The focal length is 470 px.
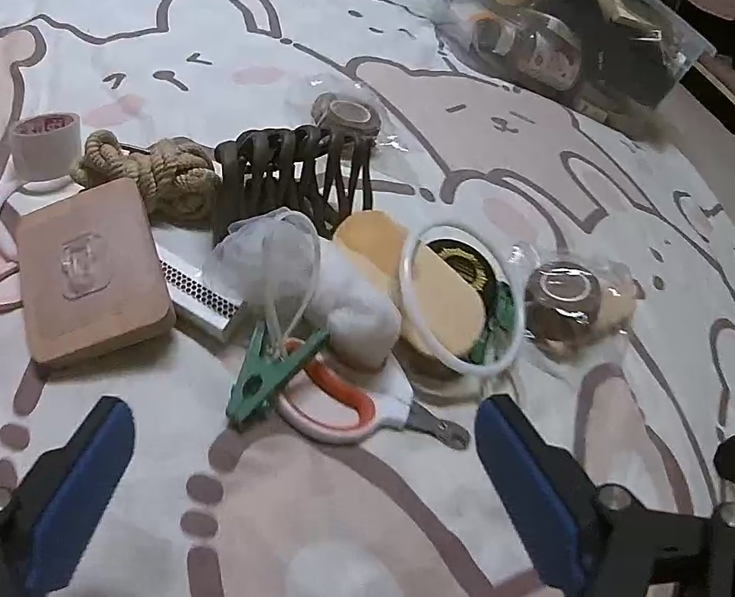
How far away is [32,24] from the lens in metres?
0.309

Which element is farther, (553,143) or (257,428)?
(553,143)

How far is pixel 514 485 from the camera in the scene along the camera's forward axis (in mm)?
91

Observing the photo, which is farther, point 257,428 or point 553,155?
point 553,155

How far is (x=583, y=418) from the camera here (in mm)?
242

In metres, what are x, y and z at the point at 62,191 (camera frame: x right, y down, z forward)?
(-0.168, -0.059, 0.217)

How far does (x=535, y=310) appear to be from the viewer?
25.3cm

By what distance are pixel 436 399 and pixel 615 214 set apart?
310mm

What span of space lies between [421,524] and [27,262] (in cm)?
20.2

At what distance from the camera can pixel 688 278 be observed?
0.392 metres

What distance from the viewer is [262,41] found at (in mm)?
389

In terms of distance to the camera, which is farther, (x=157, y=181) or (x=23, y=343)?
(x=157, y=181)

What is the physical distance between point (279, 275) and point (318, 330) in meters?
0.028

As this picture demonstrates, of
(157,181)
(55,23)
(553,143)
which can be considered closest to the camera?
(157,181)

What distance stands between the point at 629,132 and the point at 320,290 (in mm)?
625

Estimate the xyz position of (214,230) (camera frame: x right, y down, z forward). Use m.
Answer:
(-0.076, -0.034, 0.226)

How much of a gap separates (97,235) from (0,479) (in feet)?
0.364

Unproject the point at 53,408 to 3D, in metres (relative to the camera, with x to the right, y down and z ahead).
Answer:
(-0.123, 0.046, 0.154)

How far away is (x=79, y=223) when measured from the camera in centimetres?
17.5

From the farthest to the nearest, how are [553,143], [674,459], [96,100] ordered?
[553,143]
[96,100]
[674,459]

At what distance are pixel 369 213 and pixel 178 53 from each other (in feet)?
0.827

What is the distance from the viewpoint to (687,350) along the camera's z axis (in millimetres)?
321

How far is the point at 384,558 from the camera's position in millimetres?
164
